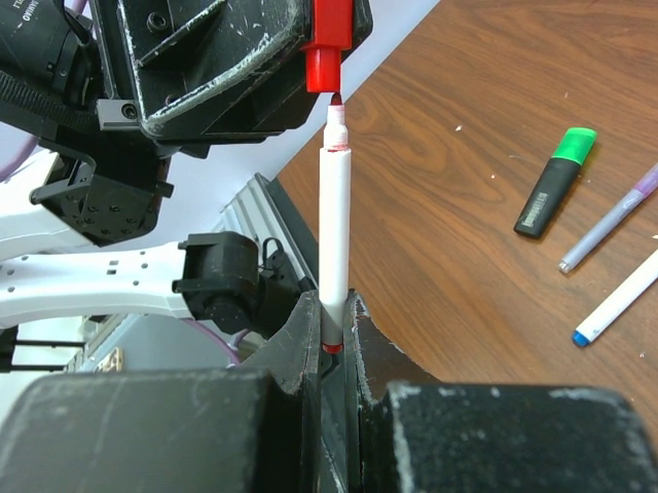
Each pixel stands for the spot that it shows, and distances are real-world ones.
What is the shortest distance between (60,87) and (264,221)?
414mm

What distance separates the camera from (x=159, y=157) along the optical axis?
10.39 inches

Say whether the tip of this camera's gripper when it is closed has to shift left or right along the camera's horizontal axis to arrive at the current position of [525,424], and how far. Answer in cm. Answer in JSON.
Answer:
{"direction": "right", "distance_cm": 1.6}

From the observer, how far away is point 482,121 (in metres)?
0.441

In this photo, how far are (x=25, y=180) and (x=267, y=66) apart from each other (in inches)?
10.04

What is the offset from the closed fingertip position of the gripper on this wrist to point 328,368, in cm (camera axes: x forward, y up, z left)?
(27.0, -10.2, 0.8)

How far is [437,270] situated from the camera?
0.397 m

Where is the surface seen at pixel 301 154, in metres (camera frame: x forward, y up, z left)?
(0.642, 0.156, 0.056)

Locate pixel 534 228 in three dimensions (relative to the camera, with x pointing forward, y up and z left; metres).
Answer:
(0.341, 0.021, -0.167)

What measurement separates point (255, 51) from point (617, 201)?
32.8cm

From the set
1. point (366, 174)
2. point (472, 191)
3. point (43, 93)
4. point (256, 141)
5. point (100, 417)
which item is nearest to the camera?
point (100, 417)

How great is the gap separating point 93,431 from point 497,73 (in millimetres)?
520

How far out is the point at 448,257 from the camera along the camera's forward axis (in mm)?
395

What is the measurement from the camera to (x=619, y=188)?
0.324m

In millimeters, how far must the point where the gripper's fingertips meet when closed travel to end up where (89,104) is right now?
188

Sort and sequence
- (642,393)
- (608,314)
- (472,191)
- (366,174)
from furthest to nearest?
(366,174), (472,191), (608,314), (642,393)

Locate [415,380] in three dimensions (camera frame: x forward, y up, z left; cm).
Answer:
(7.3, -2.3, -1.4)

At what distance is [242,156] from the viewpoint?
2.186 ft

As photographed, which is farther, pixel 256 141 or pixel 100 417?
pixel 256 141

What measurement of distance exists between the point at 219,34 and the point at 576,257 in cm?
30.3

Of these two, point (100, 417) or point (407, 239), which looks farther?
point (407, 239)

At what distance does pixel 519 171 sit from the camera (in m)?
0.387

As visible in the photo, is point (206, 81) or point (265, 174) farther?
point (265, 174)

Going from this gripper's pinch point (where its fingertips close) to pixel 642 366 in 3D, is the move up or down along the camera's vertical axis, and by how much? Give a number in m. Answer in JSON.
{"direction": "down", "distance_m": 0.058}

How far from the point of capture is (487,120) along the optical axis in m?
0.438

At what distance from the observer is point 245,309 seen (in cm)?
39.4

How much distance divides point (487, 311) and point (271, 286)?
0.223 metres
